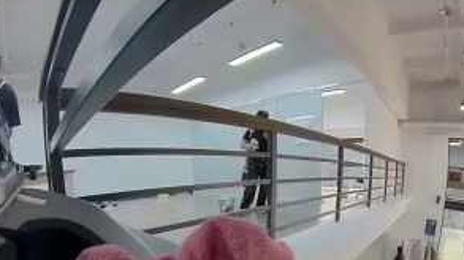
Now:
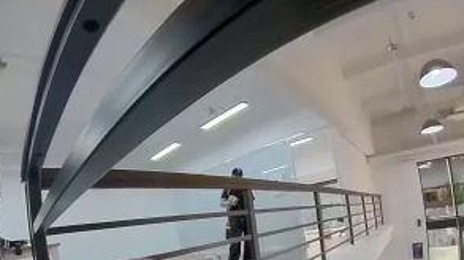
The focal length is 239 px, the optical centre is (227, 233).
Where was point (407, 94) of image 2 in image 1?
[452, 65]
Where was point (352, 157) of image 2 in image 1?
[383, 118]
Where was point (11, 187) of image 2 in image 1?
[29, 114]
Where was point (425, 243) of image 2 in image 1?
[439, 221]
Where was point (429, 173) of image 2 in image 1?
[459, 152]
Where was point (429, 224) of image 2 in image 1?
[448, 203]
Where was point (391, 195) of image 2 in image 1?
[416, 166]
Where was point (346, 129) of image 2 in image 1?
[382, 87]
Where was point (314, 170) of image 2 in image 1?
[342, 125]
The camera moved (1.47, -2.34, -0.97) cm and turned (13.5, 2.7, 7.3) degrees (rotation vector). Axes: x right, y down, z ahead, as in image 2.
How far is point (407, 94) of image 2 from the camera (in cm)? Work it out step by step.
Same point in image 1: (452, 65)
Lens distortion: too large to triangulate
Depth: about 394.8 cm
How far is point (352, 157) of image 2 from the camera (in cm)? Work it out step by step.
Same point in image 1: (383, 118)
Lens distortion: too large to triangulate
Depth: about 465.4 cm
